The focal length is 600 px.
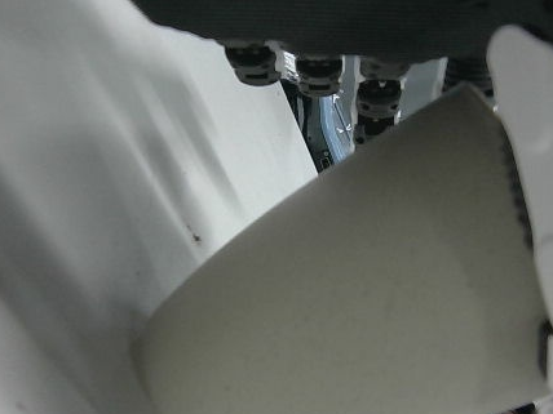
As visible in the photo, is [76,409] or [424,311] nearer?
[424,311]

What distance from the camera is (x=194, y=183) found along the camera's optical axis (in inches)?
9.89

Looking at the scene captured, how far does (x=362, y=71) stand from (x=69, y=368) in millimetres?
108

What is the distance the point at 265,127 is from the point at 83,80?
23.0 centimetres

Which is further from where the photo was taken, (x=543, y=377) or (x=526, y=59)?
(x=543, y=377)

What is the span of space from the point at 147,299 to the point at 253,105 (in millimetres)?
236

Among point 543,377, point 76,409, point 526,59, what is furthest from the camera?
point 76,409

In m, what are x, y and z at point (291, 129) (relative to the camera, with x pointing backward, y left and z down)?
(-0.500, -0.013, -0.065)

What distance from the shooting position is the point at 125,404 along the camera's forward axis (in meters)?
0.157

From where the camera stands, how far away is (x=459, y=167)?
0.103m

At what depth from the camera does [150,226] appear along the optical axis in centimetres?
20.1

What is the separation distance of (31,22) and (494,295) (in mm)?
143

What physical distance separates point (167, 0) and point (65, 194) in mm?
89

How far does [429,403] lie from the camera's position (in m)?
0.113

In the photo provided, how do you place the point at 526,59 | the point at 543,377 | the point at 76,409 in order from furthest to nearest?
the point at 76,409 → the point at 543,377 → the point at 526,59

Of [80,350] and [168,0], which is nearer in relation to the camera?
[168,0]

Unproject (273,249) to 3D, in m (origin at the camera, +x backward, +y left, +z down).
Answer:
(-0.124, 0.001, 0.009)

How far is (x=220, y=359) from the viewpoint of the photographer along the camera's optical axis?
132 mm

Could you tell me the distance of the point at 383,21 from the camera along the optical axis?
0.280 feet

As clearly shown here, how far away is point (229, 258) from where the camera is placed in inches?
5.33

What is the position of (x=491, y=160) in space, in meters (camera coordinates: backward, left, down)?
(-0.101, -0.037, -0.008)

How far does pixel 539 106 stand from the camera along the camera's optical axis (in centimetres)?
7.5
